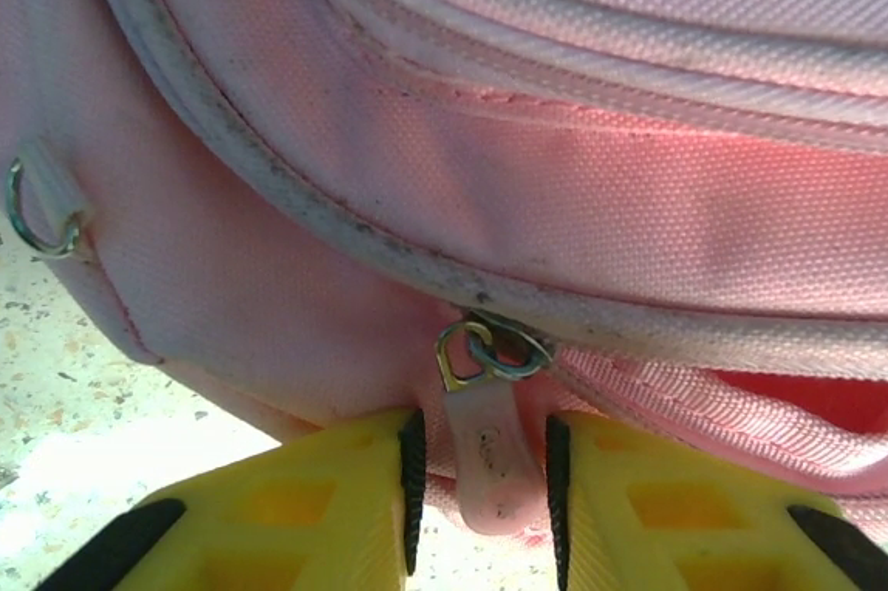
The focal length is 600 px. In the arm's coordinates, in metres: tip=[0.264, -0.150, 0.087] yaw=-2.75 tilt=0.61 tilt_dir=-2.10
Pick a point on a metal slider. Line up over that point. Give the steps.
Metal slider: pixel (491, 350)
Where the gripper would land: (483, 440)
Gap right in the image ≈ -0.004 m
Gap up in the image ≈ 0.018 m
Image right, in the arm's axes = (cos(yaw), sin(yaw)) = (cos(-2.75), sin(-2.75)) = (-0.924, -0.382)
Image up, in the arm's axes = (-sin(yaw), cos(yaw)) = (0.382, -0.924)
Move = gap right × image right + gap up × image up = -0.004 × (-0.924, -0.382) + 0.018 × (0.382, -0.924) = (0.011, -0.015) m
Goal = tip + move = (0.264, -0.150) + (0.011, -0.015) = (0.275, -0.165) m
Length of the move = √(0.011² + (-0.015)²) = 0.019 m
Lined up before the move (within 0.02 m)? 0.019 < 0.02, so yes
